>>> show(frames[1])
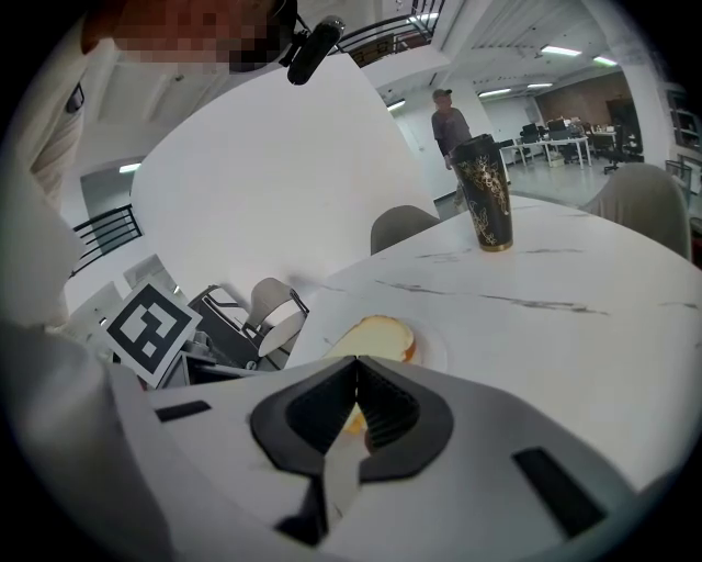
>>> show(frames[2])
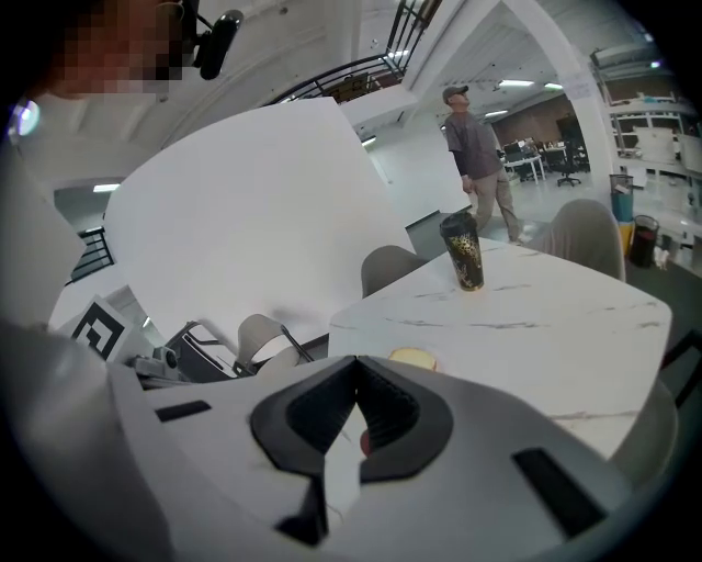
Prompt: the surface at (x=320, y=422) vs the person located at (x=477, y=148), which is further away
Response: The person located at (x=477, y=148)

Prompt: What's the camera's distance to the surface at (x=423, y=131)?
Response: 286.5 cm

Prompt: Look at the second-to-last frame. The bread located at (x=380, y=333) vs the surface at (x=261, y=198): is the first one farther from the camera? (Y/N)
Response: N

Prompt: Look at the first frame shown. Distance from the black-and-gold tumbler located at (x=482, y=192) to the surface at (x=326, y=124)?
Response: 130.2 cm

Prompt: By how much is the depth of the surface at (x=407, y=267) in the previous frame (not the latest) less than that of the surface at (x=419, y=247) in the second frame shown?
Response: 238.4 cm

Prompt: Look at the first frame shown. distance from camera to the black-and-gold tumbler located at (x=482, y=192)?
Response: 19.8 cm

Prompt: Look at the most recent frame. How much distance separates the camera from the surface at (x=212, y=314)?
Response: 157.7 cm

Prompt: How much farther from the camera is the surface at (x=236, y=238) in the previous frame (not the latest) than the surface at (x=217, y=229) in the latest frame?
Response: 25.2 cm

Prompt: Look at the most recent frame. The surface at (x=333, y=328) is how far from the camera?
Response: 57.5 cm

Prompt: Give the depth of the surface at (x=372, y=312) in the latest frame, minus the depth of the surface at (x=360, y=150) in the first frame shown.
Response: -49.1 cm

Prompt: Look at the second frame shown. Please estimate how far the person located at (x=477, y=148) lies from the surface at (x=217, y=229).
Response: 240.9 cm

